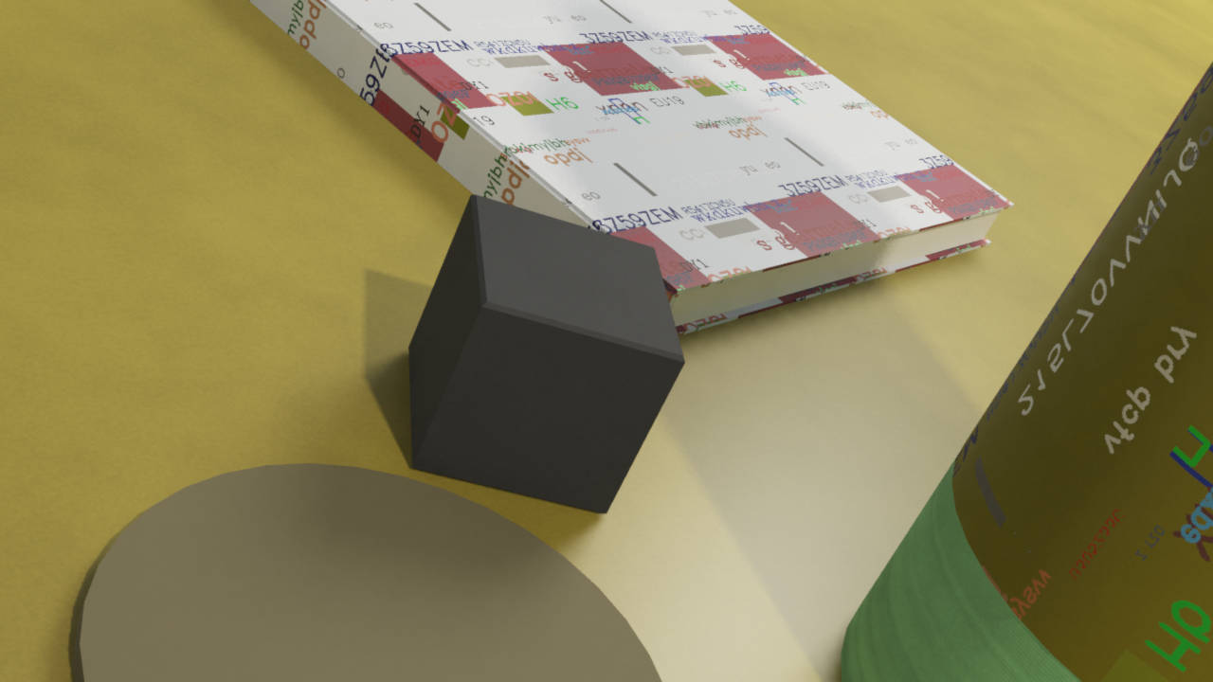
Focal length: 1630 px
[request] How far does the block located at (x=540, y=357) lie from the point of view of this shot? A rough figure will do.
[reply] 0.27 meters
[request] Tell me how far into the scene point (x=142, y=626) sits, measured from the camera. A rough figure will do.
[reply] 0.22 meters
[request] Not the pixel distance, the real one: how far is point (x=559, y=607) from the block located at (x=540, y=357)? A rough figure will do.
[reply] 0.04 meters
[request] What's the range from the camera to point (x=681, y=233)? A rough figure will do.
[reply] 0.36 meters
[request] Length of the straight line joining point (x=706, y=242) and point (x=247, y=625)? A rough figure will do.
[reply] 0.16 meters
[request] Find the distance between point (x=142, y=626) and point (x=752, y=40). A rough figure will do.
[reply] 0.31 meters
[request] how far away is point (x=559, y=607) from the camera in this shot
A rough figure will do.
[reply] 0.26 meters
